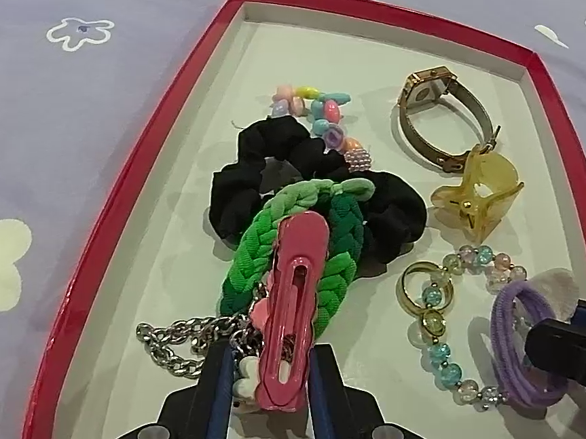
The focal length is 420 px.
(1) If the black scrunchie were picked up and set down at the red-rimmed tray at x=125, y=184, which way would it have moved across the image: left or right?
Solution: left
(2) For a robot that picked up the red-rimmed tray at x=125, y=184, which way would it carry it to reach the pink hair clip, left or right in the frame?
Solution: right
(3) On the screen, which way vertically is the red-rimmed tray at x=125, y=184 from the pink hair clip? Up or down?
Solution: up
(4) Is the pink hair clip narrow enough relative to a 3cm gripper opening? Answer yes or no.
Solution: yes
(5) In the image, going from the black scrunchie to the pink hair clip, is the direction up or down?
Solution: down
